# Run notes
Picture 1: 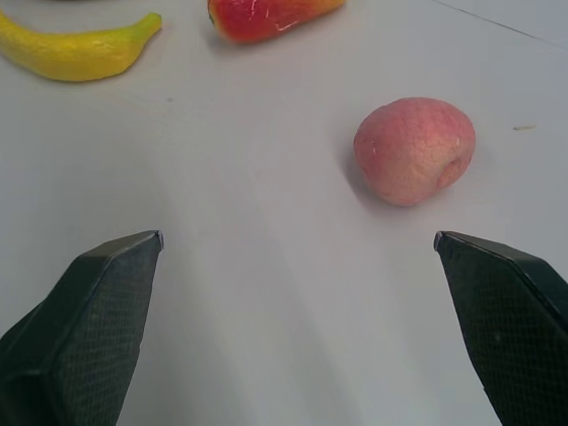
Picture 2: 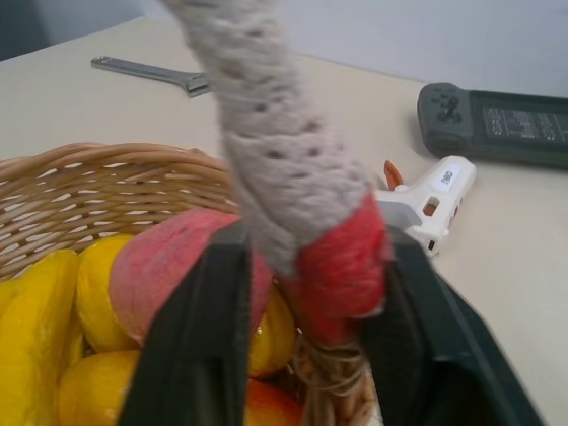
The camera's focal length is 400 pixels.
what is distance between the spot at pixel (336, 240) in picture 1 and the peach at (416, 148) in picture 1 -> 66 mm
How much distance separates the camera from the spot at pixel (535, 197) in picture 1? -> 233 mm
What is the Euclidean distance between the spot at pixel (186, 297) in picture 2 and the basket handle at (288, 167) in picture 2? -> 26 mm
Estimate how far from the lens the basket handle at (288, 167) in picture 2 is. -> 59 mm
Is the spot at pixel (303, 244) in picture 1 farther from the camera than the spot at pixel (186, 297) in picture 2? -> yep
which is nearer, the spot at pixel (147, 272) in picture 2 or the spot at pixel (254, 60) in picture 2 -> the spot at pixel (254, 60) in picture 2
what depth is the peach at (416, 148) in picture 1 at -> 200 mm
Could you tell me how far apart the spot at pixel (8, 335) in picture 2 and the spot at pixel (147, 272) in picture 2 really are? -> 69 mm
